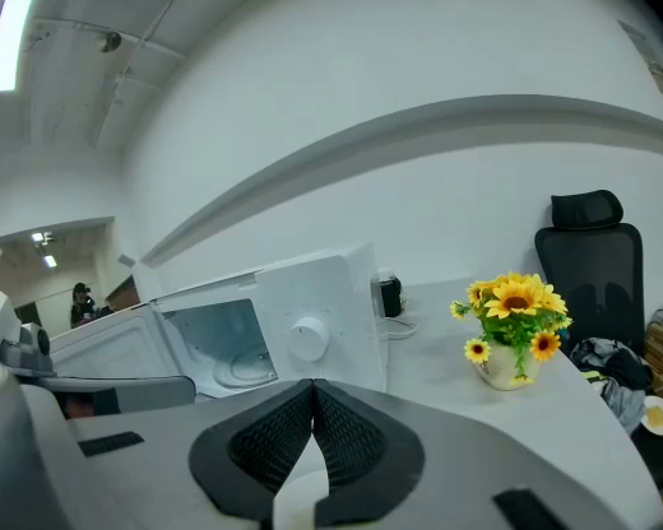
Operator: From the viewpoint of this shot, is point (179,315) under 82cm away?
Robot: Yes
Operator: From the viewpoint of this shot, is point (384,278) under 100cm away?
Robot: Yes
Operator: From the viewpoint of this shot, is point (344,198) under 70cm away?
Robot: No
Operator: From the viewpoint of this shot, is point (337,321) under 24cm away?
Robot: Yes
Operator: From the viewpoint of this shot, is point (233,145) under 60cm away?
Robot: No
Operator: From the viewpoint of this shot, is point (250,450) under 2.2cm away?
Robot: No
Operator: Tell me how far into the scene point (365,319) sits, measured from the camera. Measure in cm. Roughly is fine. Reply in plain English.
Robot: Close to 17cm.
